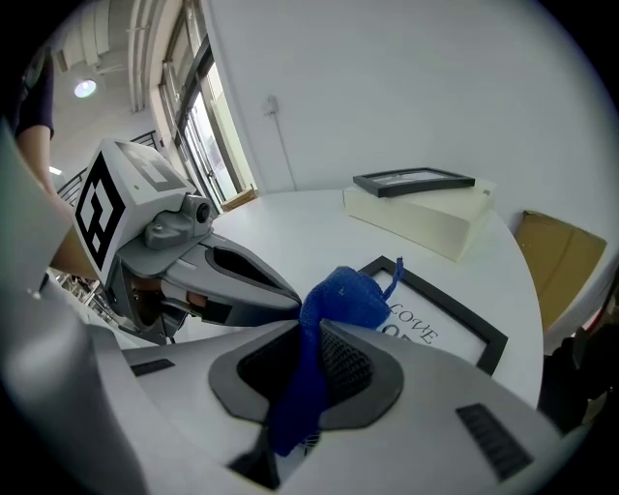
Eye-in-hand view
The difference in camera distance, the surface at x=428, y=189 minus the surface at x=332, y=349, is 9.6 centimeters.
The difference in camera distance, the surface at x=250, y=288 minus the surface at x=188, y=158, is -247.5 centimeters.
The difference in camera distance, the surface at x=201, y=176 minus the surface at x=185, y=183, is 231.1 centimeters.
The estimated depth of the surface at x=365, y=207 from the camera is 25.7 centimeters.
